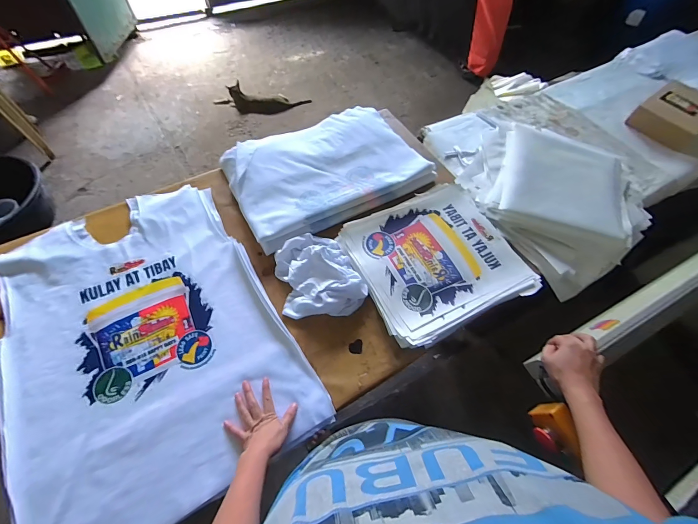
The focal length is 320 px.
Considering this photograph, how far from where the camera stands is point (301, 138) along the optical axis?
3.211 feet

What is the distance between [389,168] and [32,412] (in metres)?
0.98

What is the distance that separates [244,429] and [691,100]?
1842 mm

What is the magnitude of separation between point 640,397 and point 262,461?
174.0cm

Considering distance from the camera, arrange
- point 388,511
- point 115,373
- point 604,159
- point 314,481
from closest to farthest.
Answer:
point 388,511
point 314,481
point 115,373
point 604,159

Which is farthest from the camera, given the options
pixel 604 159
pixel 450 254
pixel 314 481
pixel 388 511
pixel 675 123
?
pixel 675 123

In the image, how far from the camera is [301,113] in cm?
232.9

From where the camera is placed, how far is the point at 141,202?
852mm

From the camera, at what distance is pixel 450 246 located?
833 millimetres

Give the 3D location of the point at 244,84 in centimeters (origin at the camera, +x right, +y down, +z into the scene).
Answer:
(-82.3, -140.0, 251.5)

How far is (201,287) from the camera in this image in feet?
2.49

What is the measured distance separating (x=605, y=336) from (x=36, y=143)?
2.77 m

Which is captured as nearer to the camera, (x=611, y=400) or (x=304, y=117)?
(x=611, y=400)

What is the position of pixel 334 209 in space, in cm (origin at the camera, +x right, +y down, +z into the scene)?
(-3.9, -14.3, 86.9)

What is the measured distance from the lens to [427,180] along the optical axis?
95.7 cm

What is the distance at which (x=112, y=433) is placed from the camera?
606mm

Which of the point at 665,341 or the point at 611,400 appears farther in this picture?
the point at 611,400

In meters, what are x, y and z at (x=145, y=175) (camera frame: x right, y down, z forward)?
(-1.241, -0.528, 1.947)

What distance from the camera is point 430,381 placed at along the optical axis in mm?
1376

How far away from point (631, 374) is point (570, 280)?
1031mm

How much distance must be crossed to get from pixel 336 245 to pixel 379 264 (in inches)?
4.89

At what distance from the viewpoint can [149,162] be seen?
2.00 meters

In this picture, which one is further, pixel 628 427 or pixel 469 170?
pixel 628 427
